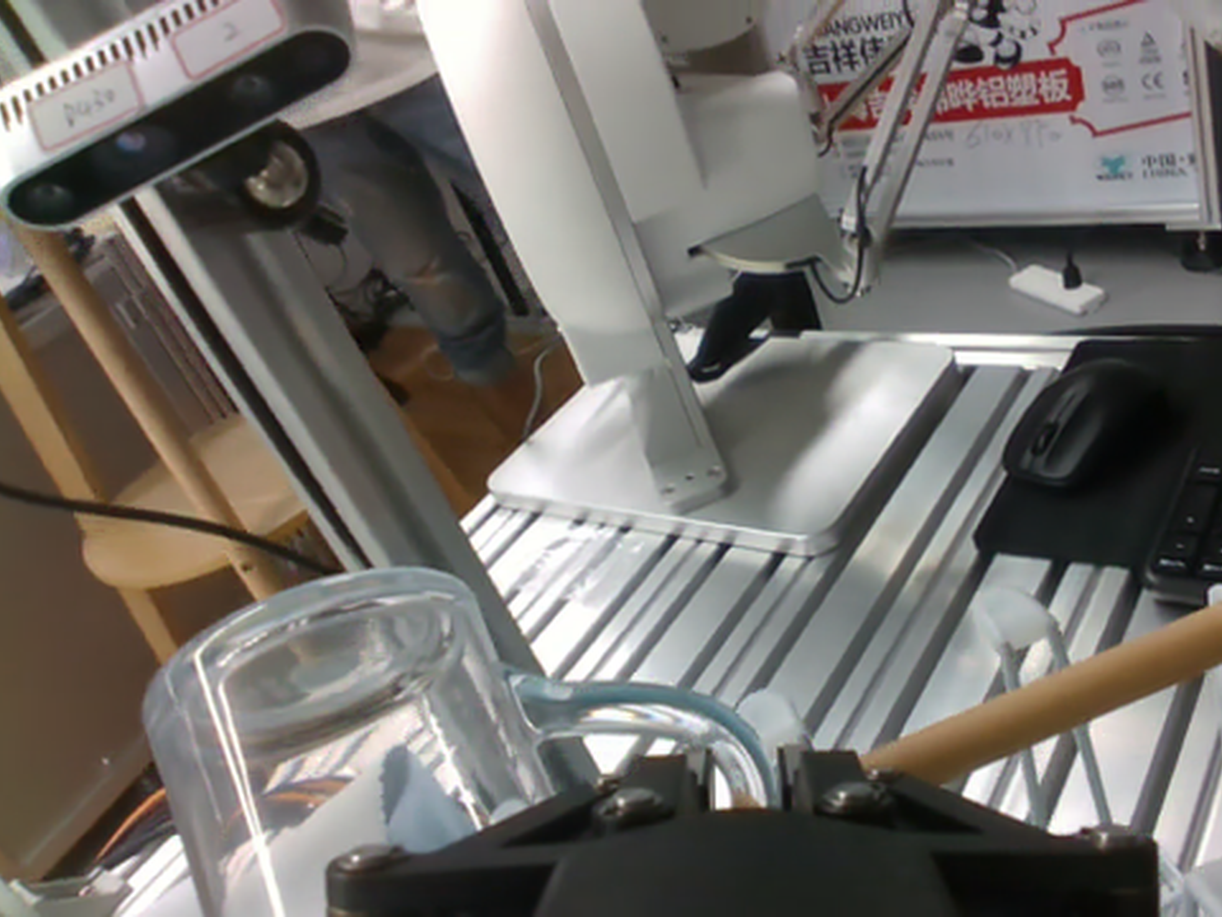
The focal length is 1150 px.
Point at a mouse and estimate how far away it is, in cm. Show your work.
Position in the image: (1098, 411)
Opposite edges: (1009, 474), (1155, 376)
Span in the image = sqrt((1155 - 1009)^2 + (474 - 376)^2) = 176 px
Real span ≈ 10.0 cm
Depth = focal length * real span / span in the image = 1150 * 10.0 / 176 = 65.3 cm
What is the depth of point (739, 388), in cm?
80.6
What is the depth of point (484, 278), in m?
1.582
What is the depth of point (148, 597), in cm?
168.9
